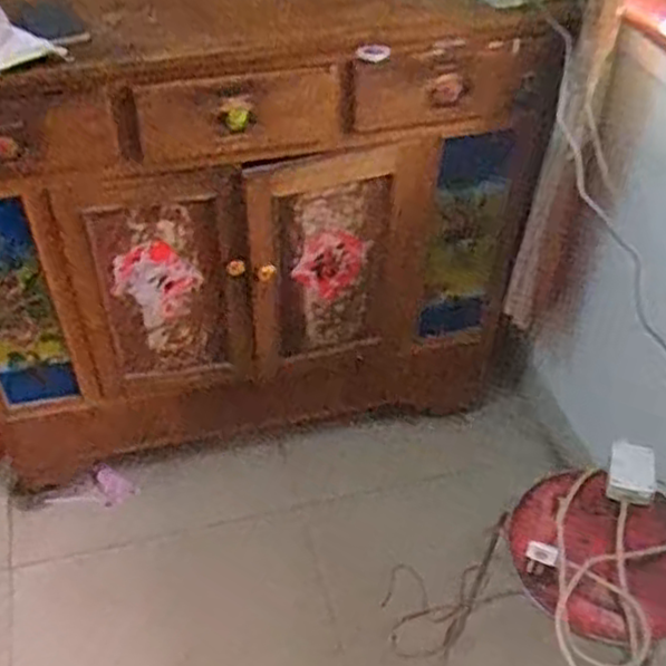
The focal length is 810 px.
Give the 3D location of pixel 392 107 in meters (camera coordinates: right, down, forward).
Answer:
(0.093, -0.358, 1.323)

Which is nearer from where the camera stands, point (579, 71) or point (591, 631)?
point (591, 631)

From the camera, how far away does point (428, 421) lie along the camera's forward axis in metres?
1.790

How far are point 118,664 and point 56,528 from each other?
1.377 ft

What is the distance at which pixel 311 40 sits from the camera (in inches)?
47.95

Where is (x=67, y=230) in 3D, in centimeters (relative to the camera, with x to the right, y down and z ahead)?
(-43.7, -16.8, 132.6)

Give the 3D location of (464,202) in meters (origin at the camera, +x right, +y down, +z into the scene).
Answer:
(0.237, -0.234, 1.491)

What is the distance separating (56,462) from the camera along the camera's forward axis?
68.34 inches

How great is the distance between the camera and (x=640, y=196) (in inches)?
54.13

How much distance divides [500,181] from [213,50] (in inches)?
22.55

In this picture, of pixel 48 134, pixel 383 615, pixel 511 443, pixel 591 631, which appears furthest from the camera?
pixel 511 443

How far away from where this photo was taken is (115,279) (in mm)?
1427

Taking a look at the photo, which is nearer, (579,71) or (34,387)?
(579,71)

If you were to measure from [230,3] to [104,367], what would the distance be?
72.0 centimetres

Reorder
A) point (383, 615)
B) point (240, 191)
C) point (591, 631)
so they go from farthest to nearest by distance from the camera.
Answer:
point (383, 615)
point (240, 191)
point (591, 631)

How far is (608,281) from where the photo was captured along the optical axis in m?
1.549

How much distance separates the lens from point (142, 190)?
1.298m

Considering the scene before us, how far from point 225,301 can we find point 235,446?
1.424ft

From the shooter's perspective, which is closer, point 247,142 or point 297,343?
point 247,142

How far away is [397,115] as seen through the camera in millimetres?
1332

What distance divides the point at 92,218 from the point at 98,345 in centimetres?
29.5

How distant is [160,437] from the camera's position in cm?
173.8

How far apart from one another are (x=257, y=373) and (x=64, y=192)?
0.560 meters
